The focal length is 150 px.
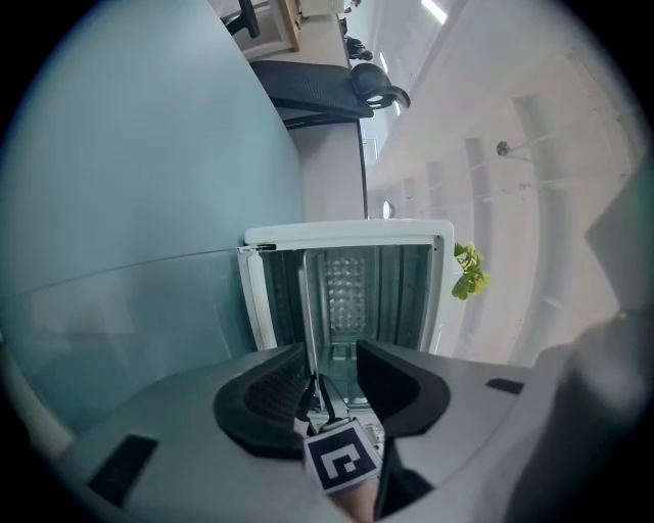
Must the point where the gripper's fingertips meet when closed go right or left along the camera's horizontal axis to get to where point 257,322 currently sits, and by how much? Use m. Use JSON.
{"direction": "left", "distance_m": 0.098}

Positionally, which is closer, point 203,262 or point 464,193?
point 203,262

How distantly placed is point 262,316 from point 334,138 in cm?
65.0

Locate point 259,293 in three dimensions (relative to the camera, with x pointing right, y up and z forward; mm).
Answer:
(-87, -35, 180)

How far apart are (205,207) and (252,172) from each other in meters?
0.12

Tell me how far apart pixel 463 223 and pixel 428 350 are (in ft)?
12.39

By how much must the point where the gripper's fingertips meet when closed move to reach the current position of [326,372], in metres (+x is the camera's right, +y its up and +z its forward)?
(-0.014, -0.212, 0.229)

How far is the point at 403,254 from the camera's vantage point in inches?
8.82

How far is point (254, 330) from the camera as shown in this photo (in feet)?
0.57

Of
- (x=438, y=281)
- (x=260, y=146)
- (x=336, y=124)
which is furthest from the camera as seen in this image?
(x=336, y=124)

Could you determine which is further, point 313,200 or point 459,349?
point 459,349

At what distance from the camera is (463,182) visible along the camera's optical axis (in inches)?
91.08

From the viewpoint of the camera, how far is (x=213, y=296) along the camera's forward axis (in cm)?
13.8

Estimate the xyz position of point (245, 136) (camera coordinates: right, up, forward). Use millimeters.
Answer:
(-126, 196, 176)

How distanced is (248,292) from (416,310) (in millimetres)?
224

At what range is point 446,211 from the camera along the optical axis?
119.00 inches

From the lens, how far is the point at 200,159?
0.355ft

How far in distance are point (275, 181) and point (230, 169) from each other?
15.8 cm

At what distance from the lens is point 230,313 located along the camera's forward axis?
16.3 centimetres

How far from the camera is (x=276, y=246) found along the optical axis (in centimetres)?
16.7

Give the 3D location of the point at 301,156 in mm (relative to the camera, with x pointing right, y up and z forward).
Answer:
(-104, 419, 517)

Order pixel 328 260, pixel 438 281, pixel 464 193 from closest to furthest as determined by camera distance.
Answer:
pixel 438 281
pixel 328 260
pixel 464 193

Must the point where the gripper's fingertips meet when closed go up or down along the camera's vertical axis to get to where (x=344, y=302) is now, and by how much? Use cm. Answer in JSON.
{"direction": "down", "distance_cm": 5.4}

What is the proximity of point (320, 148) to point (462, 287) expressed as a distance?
2.068 ft

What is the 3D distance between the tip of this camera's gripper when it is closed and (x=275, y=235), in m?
0.12

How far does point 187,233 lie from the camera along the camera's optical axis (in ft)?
0.35

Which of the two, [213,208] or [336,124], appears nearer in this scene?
[213,208]
